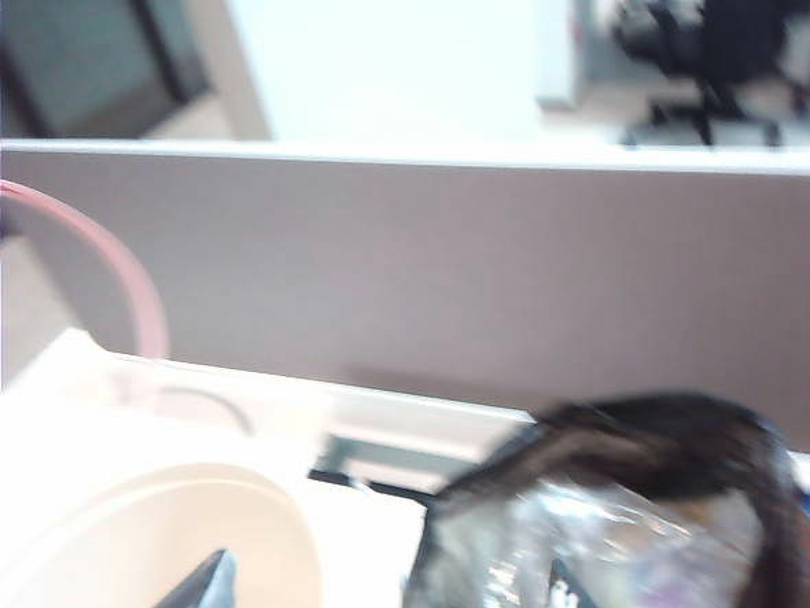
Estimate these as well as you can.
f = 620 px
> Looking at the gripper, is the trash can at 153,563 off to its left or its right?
left
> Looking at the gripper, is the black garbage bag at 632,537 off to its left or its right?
right
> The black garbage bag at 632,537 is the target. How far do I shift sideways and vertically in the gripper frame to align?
right by 0.10 metres; down by 0.19 metres
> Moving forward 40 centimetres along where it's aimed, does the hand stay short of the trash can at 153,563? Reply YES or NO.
NO
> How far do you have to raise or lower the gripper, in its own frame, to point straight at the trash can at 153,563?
down by 0.30 metres
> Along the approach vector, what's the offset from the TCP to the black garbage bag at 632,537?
roughly 0.17 metres
